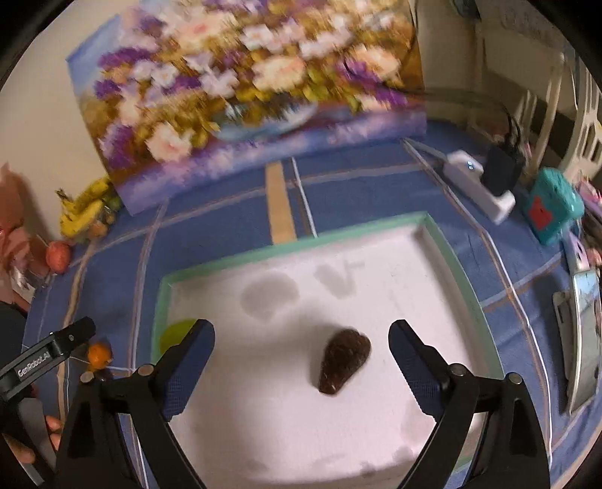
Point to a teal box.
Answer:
[553, 203]

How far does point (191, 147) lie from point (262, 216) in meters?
0.183

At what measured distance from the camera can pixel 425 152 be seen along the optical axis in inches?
12.36

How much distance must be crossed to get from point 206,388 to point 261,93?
1.229ft

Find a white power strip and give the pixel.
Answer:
(478,184)

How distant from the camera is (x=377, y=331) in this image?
0.602ft

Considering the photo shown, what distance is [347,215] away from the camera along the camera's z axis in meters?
0.256

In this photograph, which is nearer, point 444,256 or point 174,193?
point 444,256

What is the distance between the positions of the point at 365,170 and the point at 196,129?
264mm

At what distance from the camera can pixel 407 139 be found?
0.337 metres

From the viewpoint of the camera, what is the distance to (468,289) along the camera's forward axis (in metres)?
0.159

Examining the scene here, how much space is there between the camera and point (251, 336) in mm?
200

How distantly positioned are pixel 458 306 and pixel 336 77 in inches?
13.34

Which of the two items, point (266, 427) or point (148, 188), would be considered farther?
point (148, 188)

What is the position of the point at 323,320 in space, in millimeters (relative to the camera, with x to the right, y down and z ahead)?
(20, 55, 198)

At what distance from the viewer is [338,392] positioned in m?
0.161

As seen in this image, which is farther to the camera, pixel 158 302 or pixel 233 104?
pixel 233 104

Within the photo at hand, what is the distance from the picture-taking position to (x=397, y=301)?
0.637 ft

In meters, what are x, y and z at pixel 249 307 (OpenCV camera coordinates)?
(-0.049, 0.048, 0.217)
